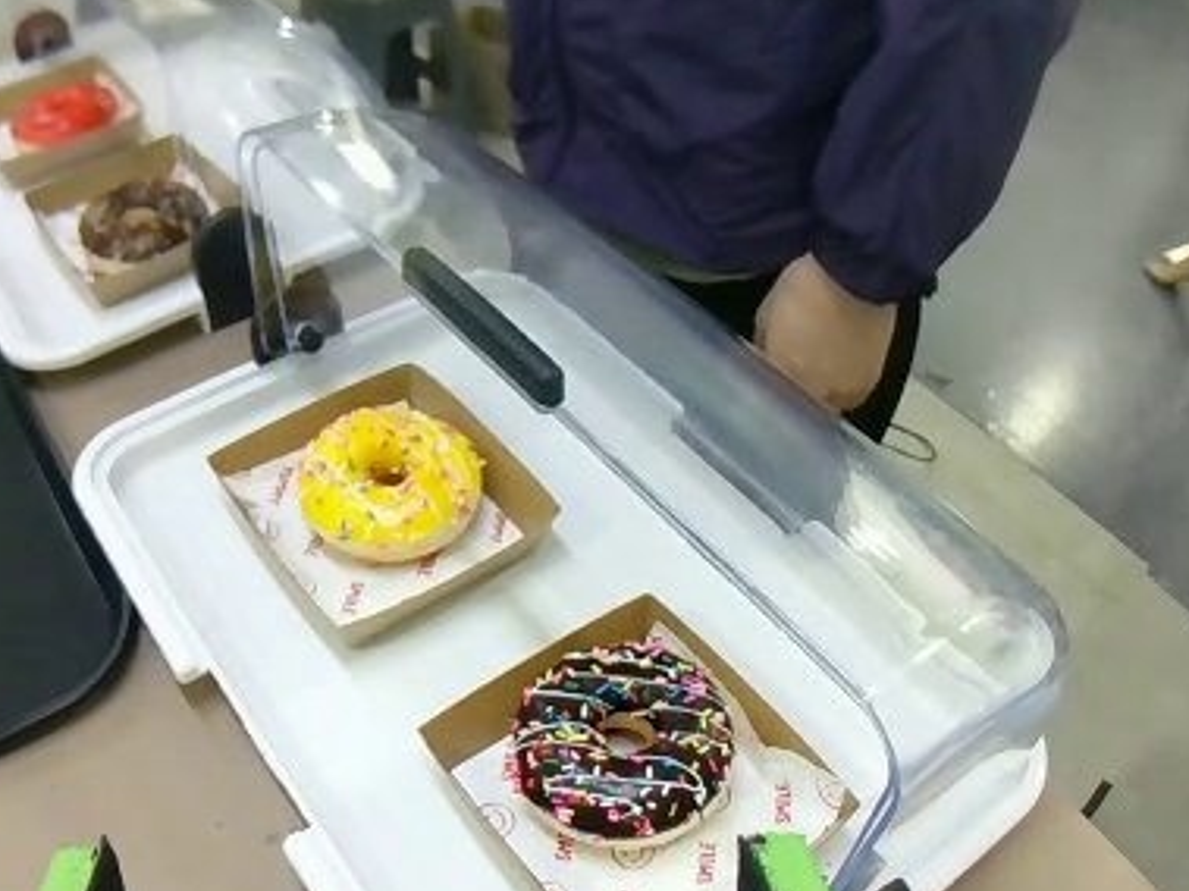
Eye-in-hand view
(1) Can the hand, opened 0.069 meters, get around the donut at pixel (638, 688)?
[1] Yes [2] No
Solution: 2
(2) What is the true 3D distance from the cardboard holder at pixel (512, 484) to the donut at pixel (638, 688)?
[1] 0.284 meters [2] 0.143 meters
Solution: 2
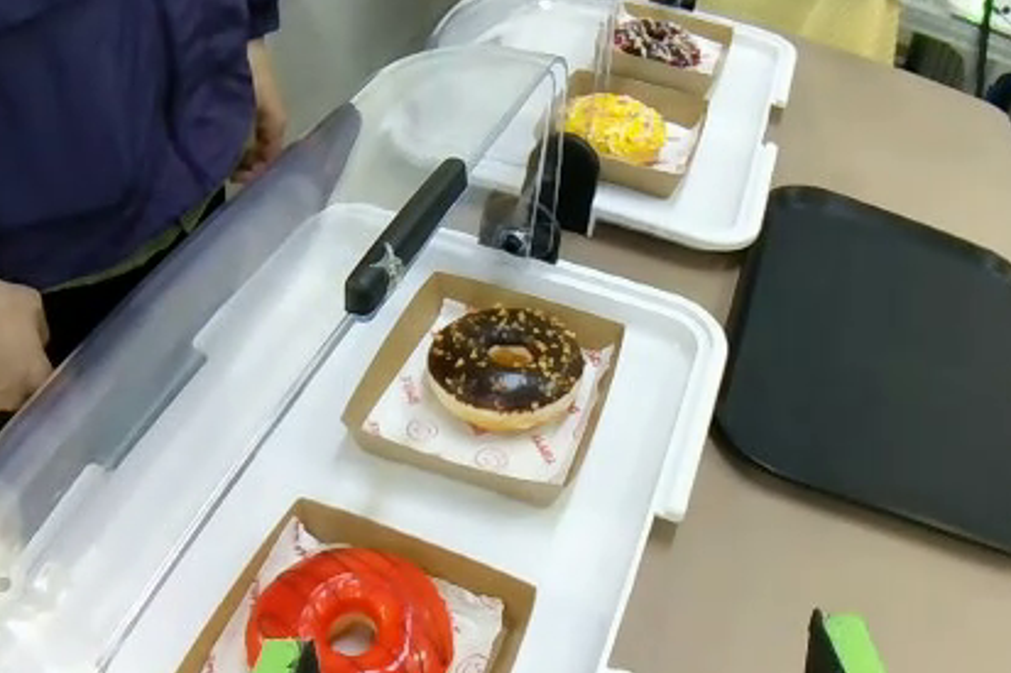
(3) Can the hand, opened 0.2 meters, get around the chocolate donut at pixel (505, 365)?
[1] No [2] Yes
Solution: 2
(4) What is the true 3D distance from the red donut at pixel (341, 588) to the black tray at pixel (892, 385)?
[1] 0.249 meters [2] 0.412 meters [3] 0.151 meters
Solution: 2
